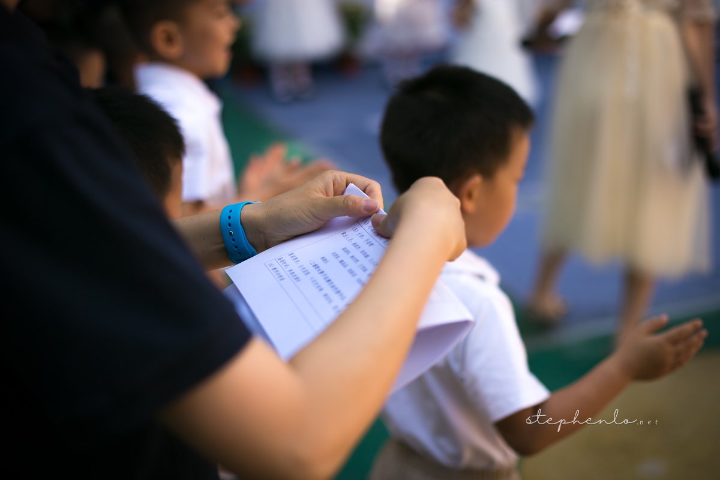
So which is further, the white paper sheet or the blue silicone wristband?
Answer: The blue silicone wristband.
How far is the boy's white polo shirt at pixel column 469, row 381 from me, looking through this camera?
Answer: 111.4 centimeters.
For my depth test, please say which of the point at column 343, row 289 and the point at column 68, row 409 is the farther object.
Answer: The point at column 343, row 289.
If I'm looking through this camera, how far away is the point at column 5, row 168?
Answer: 64.6 centimeters.
depth of the point at column 197, row 129
Answer: 157.9 centimeters.
how far between the white paper sheet at pixel column 329, row 288 and the blue silicone wristband at pixel column 235, row 233
Answer: 19.7 centimeters.
From the point at column 68, row 409, how far is the point at column 343, row 289?
Answer: 27.2 centimeters.
